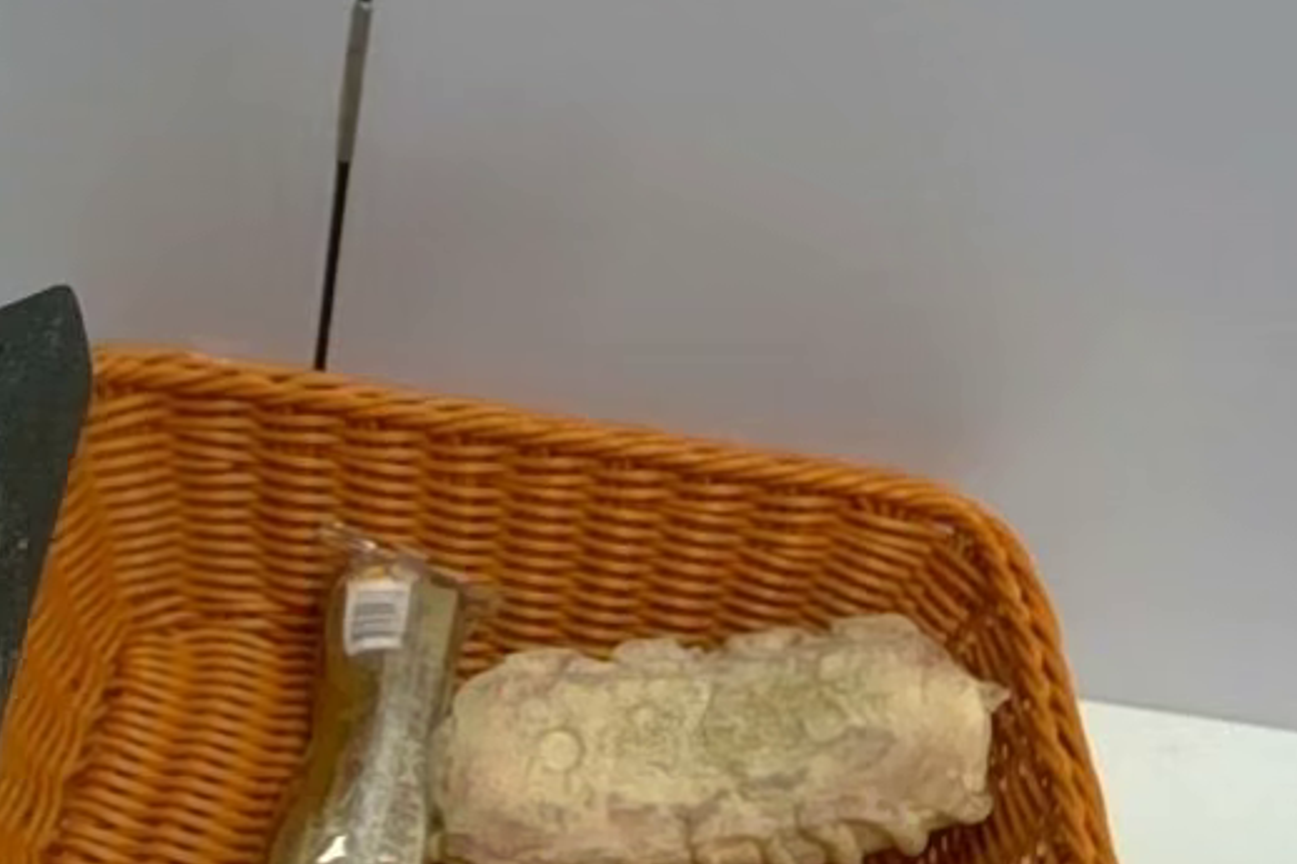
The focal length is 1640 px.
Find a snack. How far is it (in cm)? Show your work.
Pixel: (654, 770)
Edge pixels: (437, 791), (990, 735)
Span in the image = sqrt((990 - 437)^2 + (791 - 735)^2) = 556 px
Physical span: about 14.3 cm
Distance from the camera = focal length * physical span / span in the image = 1640 * 14.3 / 556 = 42.2 cm
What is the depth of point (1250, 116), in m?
0.412
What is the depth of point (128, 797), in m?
0.440
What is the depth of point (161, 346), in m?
0.471
